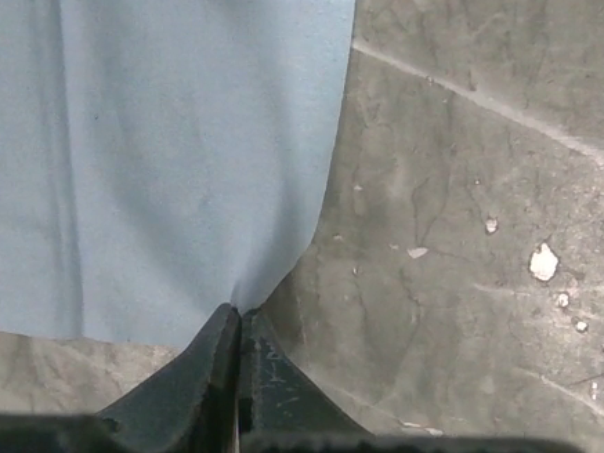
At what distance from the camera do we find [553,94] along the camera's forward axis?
0.131 m

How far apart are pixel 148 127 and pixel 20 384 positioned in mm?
85

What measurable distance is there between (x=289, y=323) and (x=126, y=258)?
0.147ft

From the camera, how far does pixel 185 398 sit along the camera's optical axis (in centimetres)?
8.6

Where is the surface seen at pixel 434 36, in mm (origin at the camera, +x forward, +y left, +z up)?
(130, -28, 40)

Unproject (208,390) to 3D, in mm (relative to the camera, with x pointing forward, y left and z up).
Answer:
(90, 14, -25)

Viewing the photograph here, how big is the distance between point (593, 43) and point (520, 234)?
0.140 ft

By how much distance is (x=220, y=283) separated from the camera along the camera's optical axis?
15.0cm

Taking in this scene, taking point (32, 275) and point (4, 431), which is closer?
point (4, 431)

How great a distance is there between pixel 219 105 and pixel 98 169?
0.034 metres

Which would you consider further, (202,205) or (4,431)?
(202,205)

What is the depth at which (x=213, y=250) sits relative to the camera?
148mm

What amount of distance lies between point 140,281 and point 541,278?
0.098 meters

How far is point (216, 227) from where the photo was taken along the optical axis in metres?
0.146

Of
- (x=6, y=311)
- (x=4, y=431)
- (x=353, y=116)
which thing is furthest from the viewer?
(x=6, y=311)

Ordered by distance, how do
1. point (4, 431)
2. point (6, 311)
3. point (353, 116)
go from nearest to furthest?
point (4, 431), point (353, 116), point (6, 311)

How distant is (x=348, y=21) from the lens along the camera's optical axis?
0.429 feet

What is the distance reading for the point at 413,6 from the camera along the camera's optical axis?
129 mm

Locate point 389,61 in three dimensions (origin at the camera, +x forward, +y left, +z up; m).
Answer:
(0.132, -0.019, 0.036)

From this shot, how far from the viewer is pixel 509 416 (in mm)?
152

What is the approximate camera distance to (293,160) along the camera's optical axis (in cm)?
13.9

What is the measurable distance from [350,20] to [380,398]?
0.093 metres
